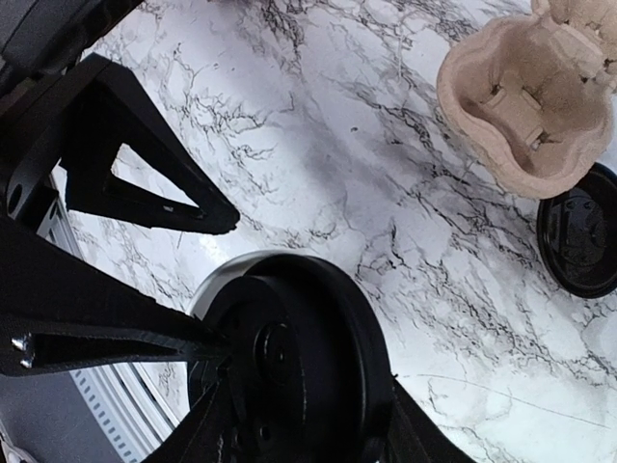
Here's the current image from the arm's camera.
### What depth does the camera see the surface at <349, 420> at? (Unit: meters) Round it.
0.08 meters or so.

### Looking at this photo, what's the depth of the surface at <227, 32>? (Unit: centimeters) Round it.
It's about 27 centimeters away.

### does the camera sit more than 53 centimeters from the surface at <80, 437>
No.

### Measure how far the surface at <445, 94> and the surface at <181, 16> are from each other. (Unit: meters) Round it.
About 0.29 meters apart.

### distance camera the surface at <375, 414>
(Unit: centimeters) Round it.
It's roughly 7 centimeters from the lens.

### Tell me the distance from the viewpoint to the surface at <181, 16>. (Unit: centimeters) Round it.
The surface at <181, 16> sits about 29 centimeters away.

